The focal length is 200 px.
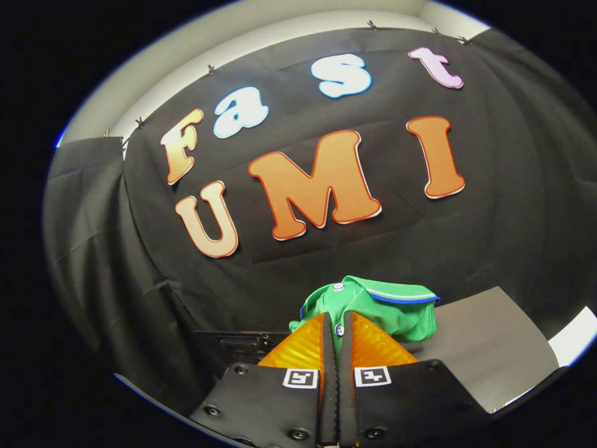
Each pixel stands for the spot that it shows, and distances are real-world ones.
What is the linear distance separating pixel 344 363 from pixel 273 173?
2.188 feet

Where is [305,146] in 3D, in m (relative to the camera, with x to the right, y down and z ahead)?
(0.014, -0.294, 0.621)

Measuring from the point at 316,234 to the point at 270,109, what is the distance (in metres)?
0.56

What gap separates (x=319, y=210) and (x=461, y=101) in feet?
2.45

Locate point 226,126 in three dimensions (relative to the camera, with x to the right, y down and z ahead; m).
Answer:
(-0.311, -0.440, 0.670)

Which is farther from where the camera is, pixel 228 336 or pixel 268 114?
pixel 268 114

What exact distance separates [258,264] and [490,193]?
979mm

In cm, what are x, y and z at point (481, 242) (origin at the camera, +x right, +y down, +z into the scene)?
(70.9, 8.2, 53.6)

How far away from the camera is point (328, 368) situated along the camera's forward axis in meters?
0.07

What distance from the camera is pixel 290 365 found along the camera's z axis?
0.07m

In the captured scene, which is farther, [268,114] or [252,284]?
[252,284]

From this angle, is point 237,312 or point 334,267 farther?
point 237,312

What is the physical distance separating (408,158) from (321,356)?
66.4 cm

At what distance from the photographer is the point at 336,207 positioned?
0.65 metres

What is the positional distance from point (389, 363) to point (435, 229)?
679mm

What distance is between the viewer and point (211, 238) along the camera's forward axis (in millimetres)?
810

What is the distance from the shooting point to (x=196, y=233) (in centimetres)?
82.6

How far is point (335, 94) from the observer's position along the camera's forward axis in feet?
1.79

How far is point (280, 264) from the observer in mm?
758

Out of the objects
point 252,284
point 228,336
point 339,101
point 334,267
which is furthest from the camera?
point 252,284

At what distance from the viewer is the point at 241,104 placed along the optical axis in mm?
633

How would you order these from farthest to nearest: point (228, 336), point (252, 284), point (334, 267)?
point (252, 284), point (334, 267), point (228, 336)

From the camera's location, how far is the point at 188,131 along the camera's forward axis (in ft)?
2.35
